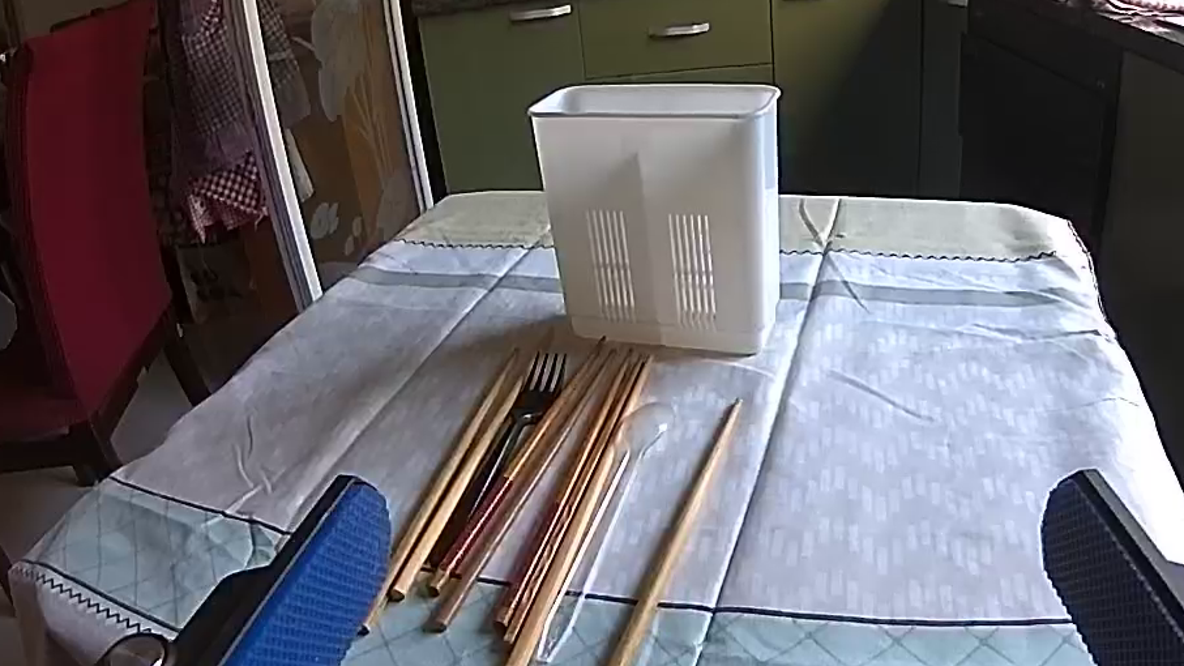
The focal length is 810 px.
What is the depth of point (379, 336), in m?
0.558
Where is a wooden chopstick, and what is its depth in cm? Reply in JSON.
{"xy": [687, 515], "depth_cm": 38.0}
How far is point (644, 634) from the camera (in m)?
0.320
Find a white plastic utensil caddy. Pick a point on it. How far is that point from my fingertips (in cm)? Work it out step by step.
Where the fingertips would meet: at (712, 489), depth ≈ 12.9 cm
White plastic utensil caddy: at (658, 174), depth ≈ 46.1 cm
Forward = object depth - fingertip depth = 46.1 - 12.9 = 33.2 cm
Right of the fingertips ≈ -2.8 cm
Down from the fingertips ≈ -9.0 cm
Total distance = √(forward² + right² + down²) = √(33.2² + (-2.8)² + (-9.0)²) = 34.5 cm
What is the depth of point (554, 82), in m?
1.948
